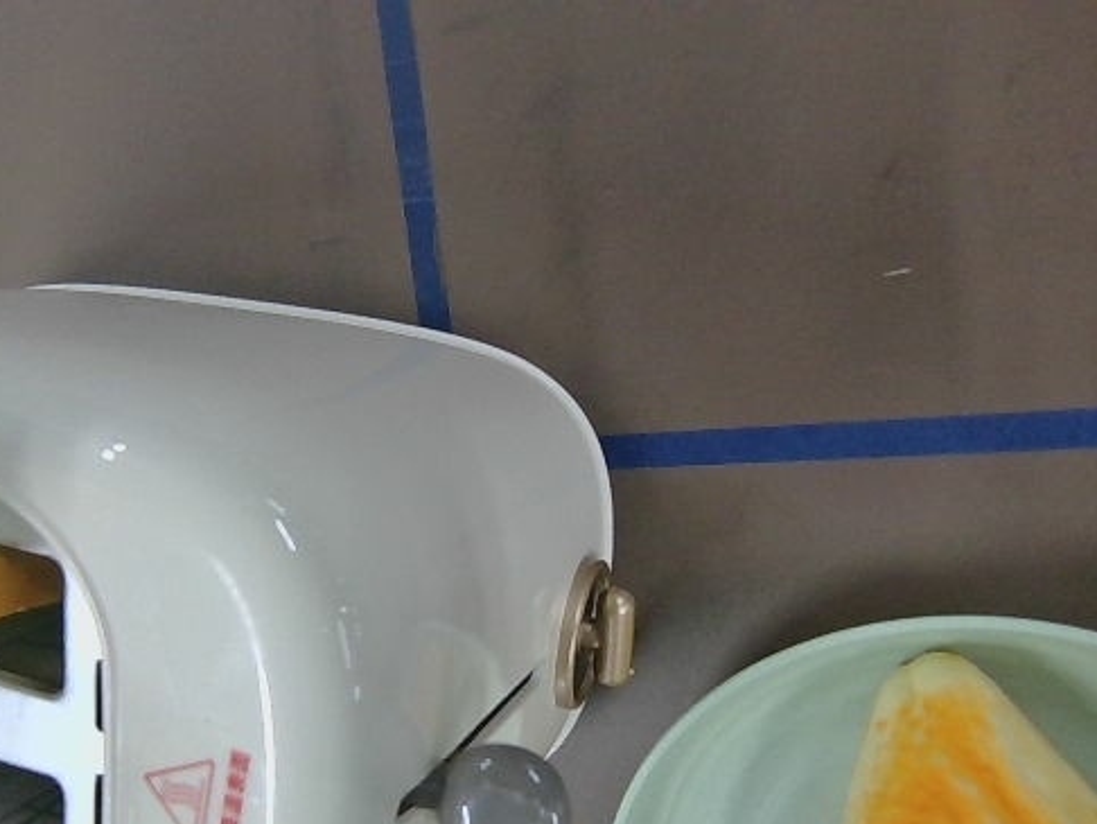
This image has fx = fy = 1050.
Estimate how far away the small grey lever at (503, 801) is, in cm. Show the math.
Physical size ≈ 2.3 cm
Endpoints: (436, 811), (567, 792)
Size in the image = √((567 - 436)² + (811 - 792)²) = 132 px
Distance from the camera = focal length × physical size / size in the image = 1050 × 2.3 / 132 = 18.3 cm
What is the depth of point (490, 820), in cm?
17.4
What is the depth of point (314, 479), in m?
0.17
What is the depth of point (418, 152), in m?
0.30
